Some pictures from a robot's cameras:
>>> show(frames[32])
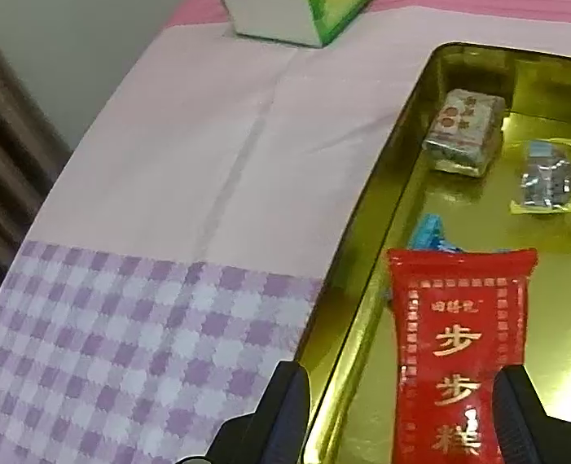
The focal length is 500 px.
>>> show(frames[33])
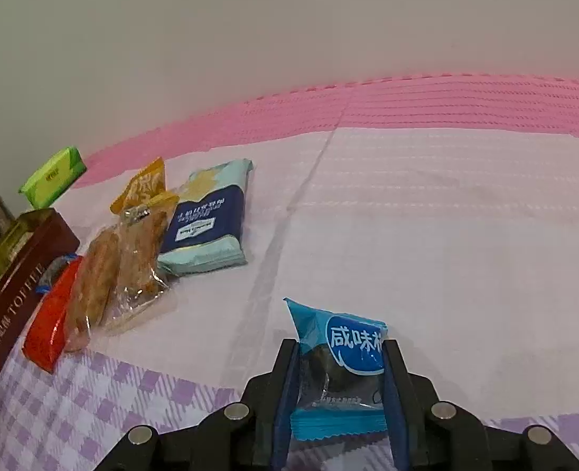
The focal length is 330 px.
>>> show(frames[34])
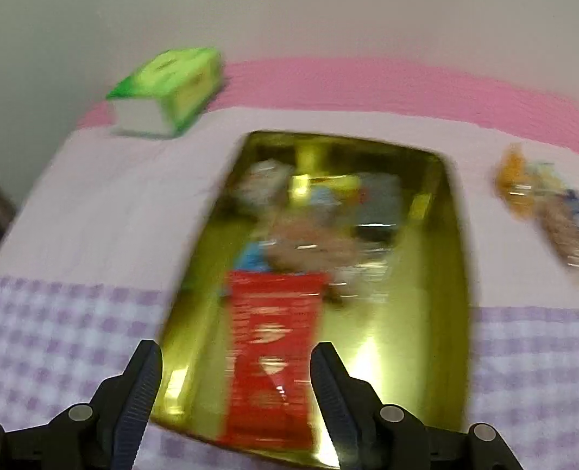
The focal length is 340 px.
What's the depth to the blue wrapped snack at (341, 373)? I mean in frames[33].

98 mm

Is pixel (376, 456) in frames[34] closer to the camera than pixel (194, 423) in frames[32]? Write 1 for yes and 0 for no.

1

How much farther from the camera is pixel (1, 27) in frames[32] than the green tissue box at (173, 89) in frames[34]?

413 mm

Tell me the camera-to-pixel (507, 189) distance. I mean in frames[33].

178 mm

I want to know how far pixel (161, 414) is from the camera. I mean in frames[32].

235 mm

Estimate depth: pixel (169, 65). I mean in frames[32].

419 mm

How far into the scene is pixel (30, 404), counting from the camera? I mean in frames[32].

264 mm

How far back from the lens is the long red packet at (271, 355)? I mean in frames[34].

184 mm

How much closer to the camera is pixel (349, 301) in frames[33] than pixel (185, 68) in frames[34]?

196 mm

